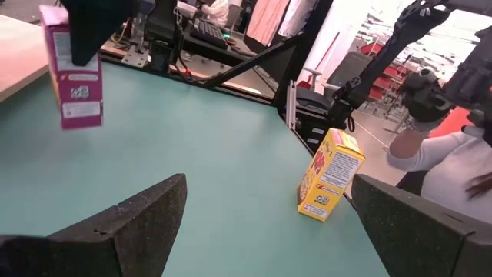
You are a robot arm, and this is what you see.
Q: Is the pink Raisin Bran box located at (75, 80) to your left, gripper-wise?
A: yes
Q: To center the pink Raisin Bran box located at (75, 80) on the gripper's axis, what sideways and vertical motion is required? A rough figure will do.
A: 7 inches left and 1 inch up
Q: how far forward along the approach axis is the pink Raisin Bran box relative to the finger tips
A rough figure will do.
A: 6 inches
